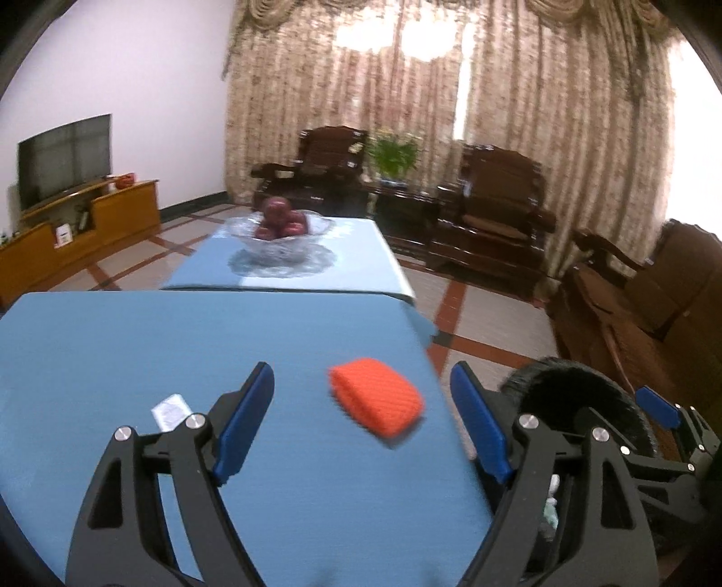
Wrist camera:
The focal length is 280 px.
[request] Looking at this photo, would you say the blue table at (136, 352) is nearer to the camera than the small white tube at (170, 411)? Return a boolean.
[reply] false
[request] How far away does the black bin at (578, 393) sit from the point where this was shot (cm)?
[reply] Depth: 34.3 cm.
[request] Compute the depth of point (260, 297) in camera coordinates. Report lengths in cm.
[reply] Point (260, 297) sits about 51.3 cm away.
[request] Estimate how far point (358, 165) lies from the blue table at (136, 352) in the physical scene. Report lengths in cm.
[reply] 250.7 cm or so.
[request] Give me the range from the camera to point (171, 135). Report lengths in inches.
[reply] 91.6 in or so.
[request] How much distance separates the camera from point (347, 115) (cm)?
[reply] About 238.6 cm from the camera.
